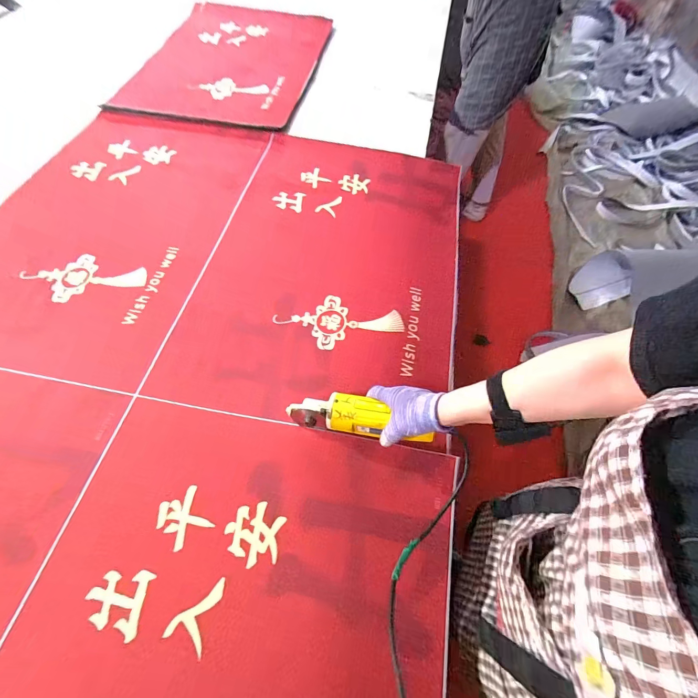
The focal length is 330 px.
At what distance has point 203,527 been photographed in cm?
51.8

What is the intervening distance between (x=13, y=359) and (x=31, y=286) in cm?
18.8

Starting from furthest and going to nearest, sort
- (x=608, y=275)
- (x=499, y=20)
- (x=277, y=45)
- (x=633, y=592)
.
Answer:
1. (x=608, y=275)
2. (x=277, y=45)
3. (x=499, y=20)
4. (x=633, y=592)

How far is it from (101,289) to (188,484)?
1.587 ft

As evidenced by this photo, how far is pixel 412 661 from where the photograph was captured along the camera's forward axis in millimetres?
448

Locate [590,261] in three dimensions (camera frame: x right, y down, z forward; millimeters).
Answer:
(1196, -432, 1645)

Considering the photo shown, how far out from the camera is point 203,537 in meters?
0.511

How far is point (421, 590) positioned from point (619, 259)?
1902mm

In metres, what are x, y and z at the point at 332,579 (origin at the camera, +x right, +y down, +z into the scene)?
(-0.025, 0.342, 0.494)

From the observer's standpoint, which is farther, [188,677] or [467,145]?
[467,145]

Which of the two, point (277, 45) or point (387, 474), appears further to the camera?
point (277, 45)

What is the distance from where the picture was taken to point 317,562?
502 millimetres

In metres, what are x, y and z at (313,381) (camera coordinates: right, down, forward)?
(-0.068, 0.063, 0.635)

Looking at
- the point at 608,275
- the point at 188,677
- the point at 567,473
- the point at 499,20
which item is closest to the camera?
the point at 188,677

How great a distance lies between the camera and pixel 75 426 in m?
0.590

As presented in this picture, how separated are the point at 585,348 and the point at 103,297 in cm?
87.2

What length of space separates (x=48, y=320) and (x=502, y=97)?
1621mm

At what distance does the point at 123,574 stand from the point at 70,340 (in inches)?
17.87

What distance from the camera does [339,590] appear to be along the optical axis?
490mm

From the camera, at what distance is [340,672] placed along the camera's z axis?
457mm

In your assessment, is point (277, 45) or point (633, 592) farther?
point (277, 45)

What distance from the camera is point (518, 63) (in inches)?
47.37

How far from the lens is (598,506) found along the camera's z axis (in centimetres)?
22.2
